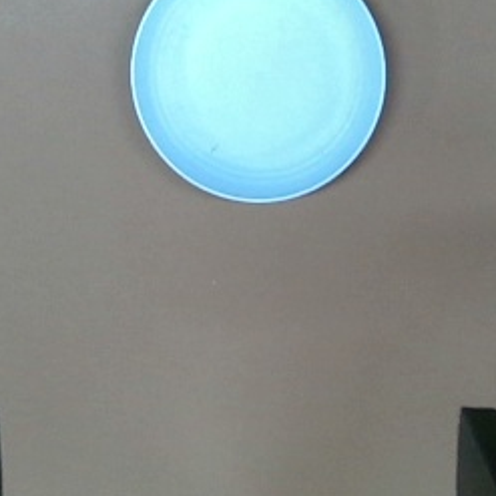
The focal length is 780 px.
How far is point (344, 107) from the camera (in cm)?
62.0
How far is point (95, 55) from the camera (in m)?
0.64
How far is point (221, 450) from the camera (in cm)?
69.1
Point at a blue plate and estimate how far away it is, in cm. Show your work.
Pixel: (260, 69)
Endpoints: (131, 74), (384, 74)
Apparent size = 384 - 131 = 253 px
True size ~ 19.9 cm
Distance = focal length * true size / apparent size = 780 * 19.9 / 253 = 61.4 cm
